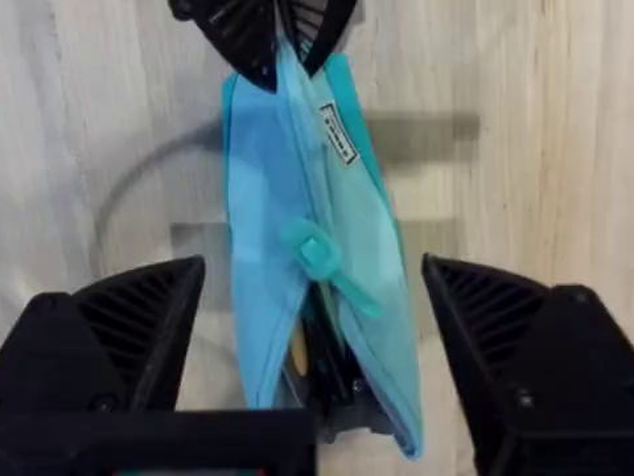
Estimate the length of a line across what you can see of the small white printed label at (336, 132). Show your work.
Real size ≈ 3.3 cm
Edge pixels: (323, 105), (352, 162)
Apparent size = √((352 - 323)² + (162 - 105)²) = 64 px
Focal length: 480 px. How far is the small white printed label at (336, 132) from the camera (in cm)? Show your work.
Distance from the camera = focal length · real size / apparent size = 480 · 3.3 / 64 = 24.8 cm
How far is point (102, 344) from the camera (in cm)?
13.3
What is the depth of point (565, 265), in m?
0.323
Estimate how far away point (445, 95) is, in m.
0.295
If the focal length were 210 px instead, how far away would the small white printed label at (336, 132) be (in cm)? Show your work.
Distance from the camera = focal length · real size / apparent size = 210 · 3.3 / 64 = 10.8 cm
